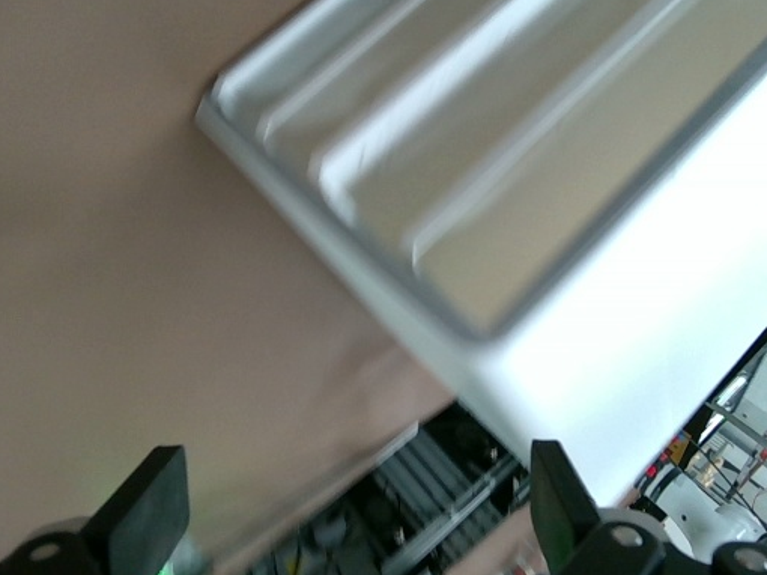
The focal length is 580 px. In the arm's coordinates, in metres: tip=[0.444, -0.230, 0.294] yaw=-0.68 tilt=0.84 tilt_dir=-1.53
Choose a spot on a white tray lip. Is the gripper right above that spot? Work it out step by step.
White tray lip: at (235, 140)
Going straight down, the gripper lands at: (86, 92)
Offset right in the picture ≈ 0.062 m
Offset up in the picture ≈ -0.026 m
Picture right, in the arm's axes = (cos(yaw), sin(yaw)) = (cos(-0.68), sin(-0.68)) = (0.778, -0.629)
Picture up, in the arm's axes = (-sin(yaw), cos(yaw)) = (0.629, 0.778)
Move = offset right × picture right + offset up × picture up = 0.062 × (0.778, -0.629) + (-0.026) × (0.629, 0.778) = (0.032, -0.059) m
Target = tip + move = (0.444, -0.230) + (0.032, -0.059) = (0.476, -0.289) m
Distance to move = √(0.032² + (-0.059)²) = 0.067 m
Lined up (within 0.02 m)? 0.067 ≥ 0.02, so no
